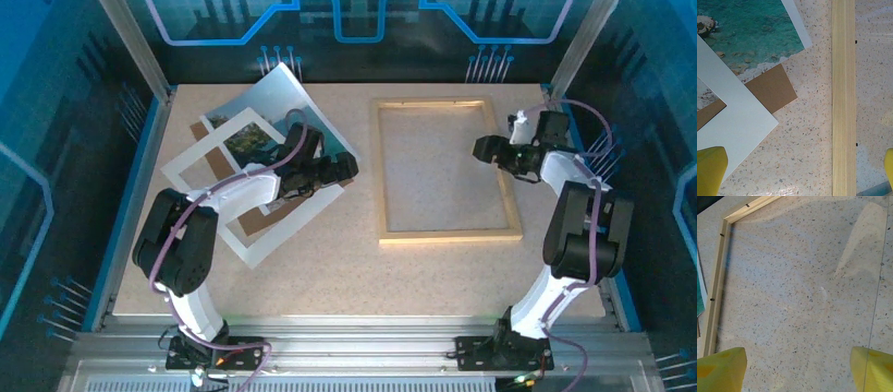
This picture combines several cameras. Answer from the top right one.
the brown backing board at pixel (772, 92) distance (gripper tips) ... 10 centimeters
